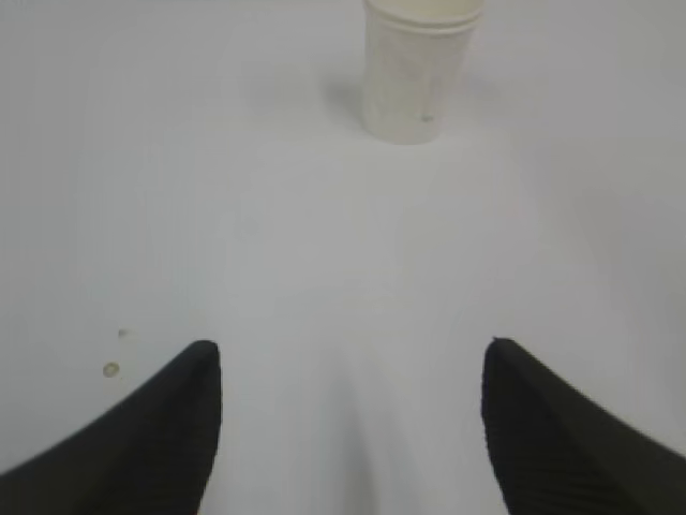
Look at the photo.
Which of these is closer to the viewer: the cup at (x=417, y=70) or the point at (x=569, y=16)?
The cup at (x=417, y=70), it seems.

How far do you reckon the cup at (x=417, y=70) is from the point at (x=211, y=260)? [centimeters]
The distance is about 16.0 cm.

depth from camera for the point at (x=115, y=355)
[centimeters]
About 22.1 cm from the camera.

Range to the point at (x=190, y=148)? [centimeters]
About 32.6 cm from the camera.

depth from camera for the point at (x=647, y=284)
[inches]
10.8 in.

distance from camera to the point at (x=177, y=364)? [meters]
Approximately 0.105 m.

